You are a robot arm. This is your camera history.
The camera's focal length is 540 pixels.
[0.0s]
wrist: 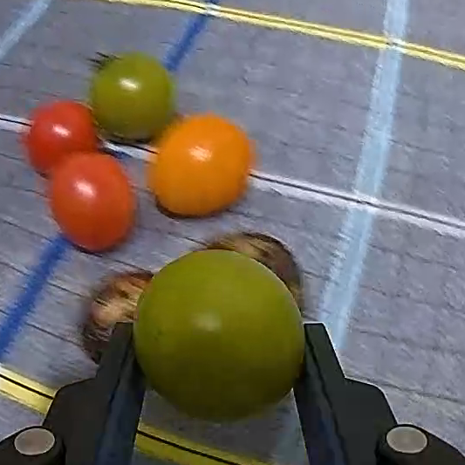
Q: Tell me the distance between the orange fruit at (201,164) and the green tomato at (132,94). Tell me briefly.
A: Somewhere around 1.8 inches.
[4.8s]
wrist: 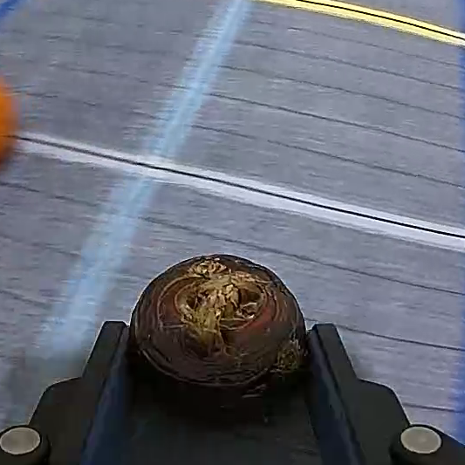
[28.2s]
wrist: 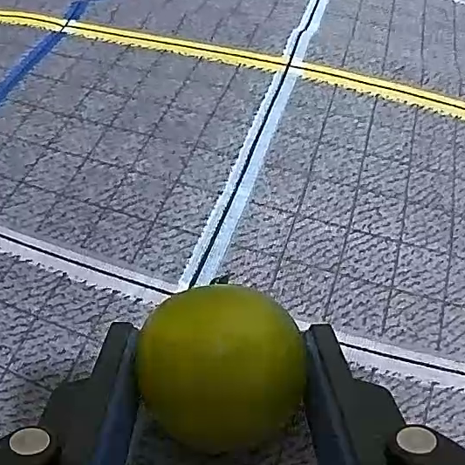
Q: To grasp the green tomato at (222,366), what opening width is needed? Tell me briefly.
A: Somewhere near 1.4 inches.
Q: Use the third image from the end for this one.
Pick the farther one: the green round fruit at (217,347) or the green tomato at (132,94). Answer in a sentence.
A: It's the green tomato.
